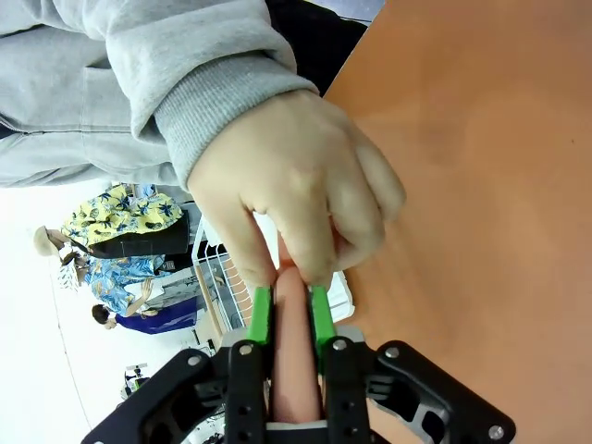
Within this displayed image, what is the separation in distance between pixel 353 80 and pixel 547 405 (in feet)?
1.623

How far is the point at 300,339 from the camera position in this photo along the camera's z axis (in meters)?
0.135

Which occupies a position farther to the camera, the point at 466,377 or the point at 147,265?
the point at 147,265

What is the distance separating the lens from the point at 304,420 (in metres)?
0.098

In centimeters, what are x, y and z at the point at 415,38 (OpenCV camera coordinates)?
(14.2, -22.5, 33.6)

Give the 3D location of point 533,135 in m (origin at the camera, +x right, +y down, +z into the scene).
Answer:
(0.225, -0.088, 0.253)

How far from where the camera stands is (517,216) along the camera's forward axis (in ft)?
0.936

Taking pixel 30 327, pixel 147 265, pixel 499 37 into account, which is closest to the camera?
pixel 499 37

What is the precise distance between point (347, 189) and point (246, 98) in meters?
0.083

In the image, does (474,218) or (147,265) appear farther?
(147,265)

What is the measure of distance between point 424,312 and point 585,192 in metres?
0.261

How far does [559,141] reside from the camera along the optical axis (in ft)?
0.758

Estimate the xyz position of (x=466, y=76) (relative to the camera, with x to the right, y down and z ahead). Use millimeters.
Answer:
(180, -160, 297)

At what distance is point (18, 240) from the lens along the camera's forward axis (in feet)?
15.252

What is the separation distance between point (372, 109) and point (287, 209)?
0.986 feet

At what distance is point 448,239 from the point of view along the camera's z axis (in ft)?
1.203

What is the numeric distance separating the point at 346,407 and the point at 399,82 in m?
0.387

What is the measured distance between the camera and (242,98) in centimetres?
19.2

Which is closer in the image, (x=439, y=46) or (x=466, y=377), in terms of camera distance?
(x=439, y=46)

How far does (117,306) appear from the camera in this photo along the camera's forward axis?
6.938 feet

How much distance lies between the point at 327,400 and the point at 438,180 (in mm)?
327

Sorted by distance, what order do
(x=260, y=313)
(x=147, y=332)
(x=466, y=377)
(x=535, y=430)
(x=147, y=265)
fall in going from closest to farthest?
(x=260, y=313) → (x=535, y=430) → (x=466, y=377) → (x=147, y=265) → (x=147, y=332)

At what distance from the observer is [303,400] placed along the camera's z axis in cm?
10.6
